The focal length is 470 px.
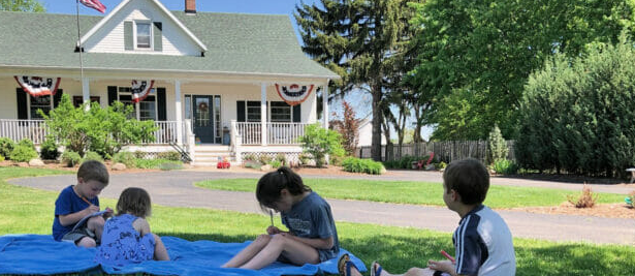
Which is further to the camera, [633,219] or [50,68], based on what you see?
[50,68]

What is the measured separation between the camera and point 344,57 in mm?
31743

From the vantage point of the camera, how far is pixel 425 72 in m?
28.2

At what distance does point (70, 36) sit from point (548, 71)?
2028 cm

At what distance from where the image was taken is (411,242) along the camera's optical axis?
5571 millimetres

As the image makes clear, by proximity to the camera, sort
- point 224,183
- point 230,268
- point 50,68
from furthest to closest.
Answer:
1. point 50,68
2. point 224,183
3. point 230,268

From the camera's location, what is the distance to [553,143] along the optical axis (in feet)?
56.0

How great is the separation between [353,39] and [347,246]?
2609 centimetres

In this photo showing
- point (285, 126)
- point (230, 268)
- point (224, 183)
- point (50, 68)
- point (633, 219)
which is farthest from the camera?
point (285, 126)

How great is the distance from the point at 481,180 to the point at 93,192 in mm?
3571

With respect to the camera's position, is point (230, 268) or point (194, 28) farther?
point (194, 28)

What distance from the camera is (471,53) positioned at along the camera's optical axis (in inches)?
999

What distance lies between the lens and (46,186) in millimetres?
10665

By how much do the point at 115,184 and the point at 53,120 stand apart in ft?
20.3

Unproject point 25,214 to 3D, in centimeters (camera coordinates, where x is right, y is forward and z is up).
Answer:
(-459, 712, -120)

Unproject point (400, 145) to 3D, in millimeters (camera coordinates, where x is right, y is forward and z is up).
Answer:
(5316, 31085, -473)

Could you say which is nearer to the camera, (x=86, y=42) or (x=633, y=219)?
(x=633, y=219)

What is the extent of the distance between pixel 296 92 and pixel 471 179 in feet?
59.8

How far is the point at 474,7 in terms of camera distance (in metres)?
25.7

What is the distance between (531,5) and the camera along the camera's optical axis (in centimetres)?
2338

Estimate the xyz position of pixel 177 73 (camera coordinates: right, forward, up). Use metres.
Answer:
(-5.86, 19.32, 2.67)

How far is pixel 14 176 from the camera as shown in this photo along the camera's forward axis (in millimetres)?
12420

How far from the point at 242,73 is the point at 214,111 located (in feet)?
9.12
